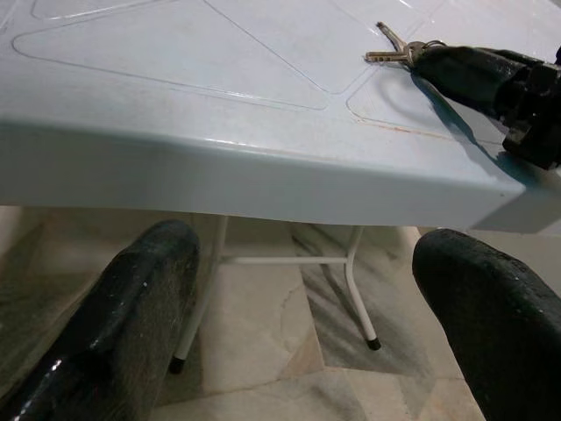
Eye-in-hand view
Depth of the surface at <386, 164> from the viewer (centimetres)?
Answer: 16.5 centimetres
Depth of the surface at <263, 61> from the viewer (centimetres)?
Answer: 17.9 centimetres
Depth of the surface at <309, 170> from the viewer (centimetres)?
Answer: 15.3 centimetres
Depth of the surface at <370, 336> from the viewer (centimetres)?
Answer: 89.0 centimetres
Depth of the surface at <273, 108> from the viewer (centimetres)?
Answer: 15.9 centimetres
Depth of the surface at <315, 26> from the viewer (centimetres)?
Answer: 22.9 centimetres
